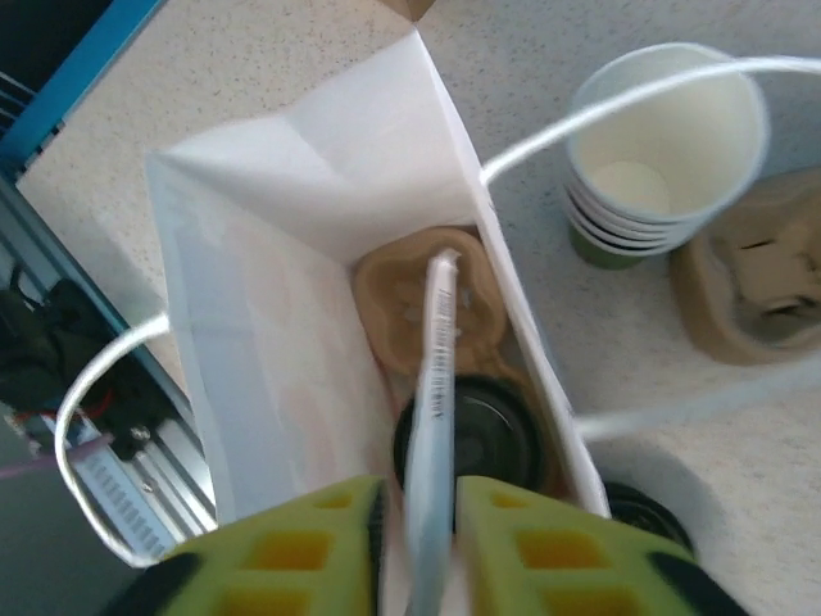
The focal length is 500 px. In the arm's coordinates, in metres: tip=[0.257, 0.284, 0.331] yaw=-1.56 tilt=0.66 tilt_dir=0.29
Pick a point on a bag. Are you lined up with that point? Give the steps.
Bag: at (257, 257)
Going straight down, the gripper lands at: (493, 434)
Gap right in the image: about -0.106 m
Gap up in the image: about 0.088 m
Image right, in the arm's axes = (cos(yaw), sin(yaw)) = (cos(-1.56), sin(-1.56)) = (0.011, -1.000)
Image up, in the arm's axes = (-sin(yaw), cos(yaw)) = (1.000, 0.011)
Move = gap right * image right + gap up * image up = -0.106 * (0.011, -1.000) + 0.088 * (1.000, 0.011) = (0.087, 0.107) m
Target = tip + move = (0.257, 0.284) + (0.087, 0.107) = (0.344, 0.391) m
Distance to move = sqrt(0.087^2 + 0.107^2) = 0.138 m
Lined up (within 0.02 m)? 0.138 >= 0.02, so no
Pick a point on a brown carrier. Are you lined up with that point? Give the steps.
Brown carrier: at (385, 295)
Going straight down, the gripper lands at: (493, 434)
Gap right in the image: about -0.085 m
Gap up in the image: about 0.099 m
Image right, in the arm's axes = (cos(yaw), sin(yaw)) = (cos(-1.56), sin(-1.56)) = (0.011, -1.000)
Image up, in the arm's axes = (-sin(yaw), cos(yaw)) = (1.000, 0.011)
Move = gap right * image right + gap up * image up = -0.085 * (0.011, -1.000) + 0.099 * (1.000, 0.011) = (0.098, 0.086) m
Target = tip + move = (0.257, 0.284) + (0.098, 0.086) = (0.355, 0.370) m
Distance to move = sqrt(0.098^2 + 0.086^2) = 0.130 m
Lined up (within 0.02 m)? 0.130 >= 0.02, so no
